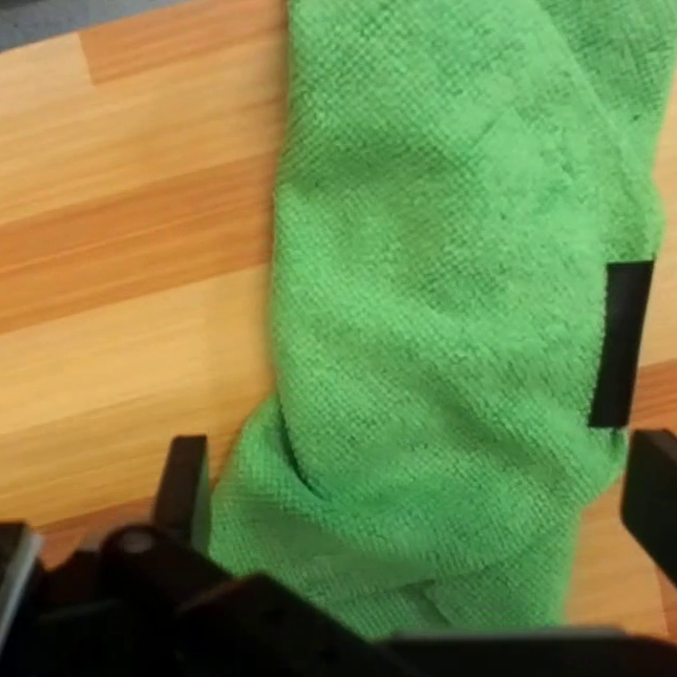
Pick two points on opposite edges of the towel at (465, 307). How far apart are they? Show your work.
True size ≈ 10.6 cm
Endpoints: (271, 278), (638, 334)
Size in pixels = sqrt((638 - 271)^2 + (334 - 278)^2) = 371 px
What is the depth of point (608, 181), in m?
0.210
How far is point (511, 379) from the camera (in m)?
0.217
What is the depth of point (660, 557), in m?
0.148
